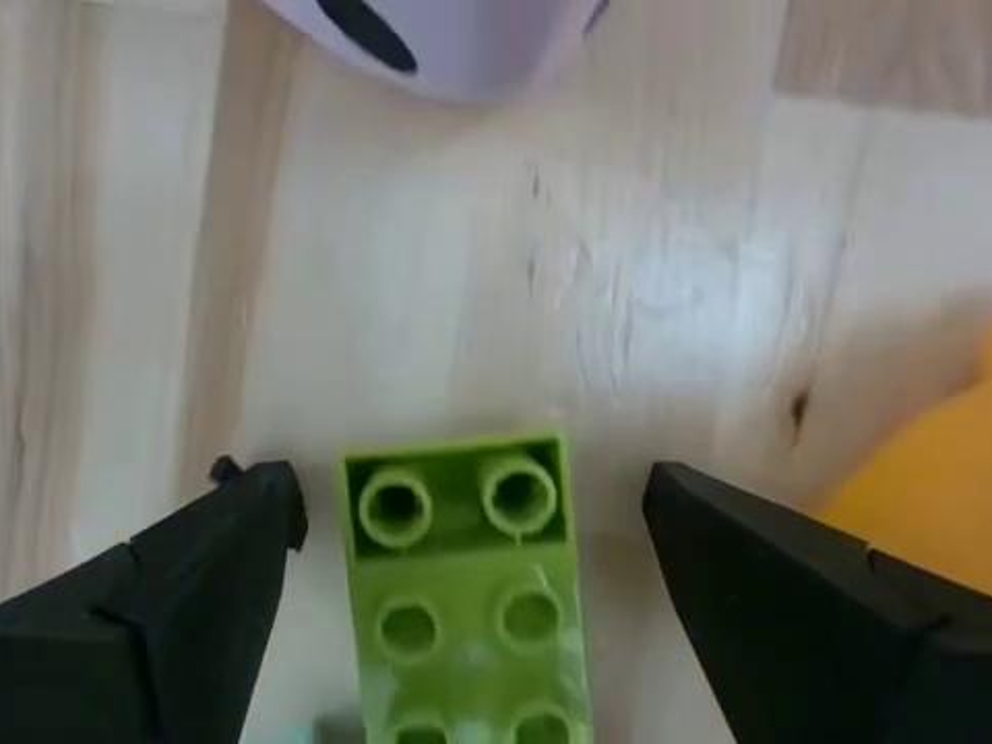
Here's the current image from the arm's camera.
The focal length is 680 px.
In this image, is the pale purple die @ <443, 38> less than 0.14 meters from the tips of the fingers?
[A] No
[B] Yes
[B]
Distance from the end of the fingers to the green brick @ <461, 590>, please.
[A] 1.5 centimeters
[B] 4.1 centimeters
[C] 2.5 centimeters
[C]
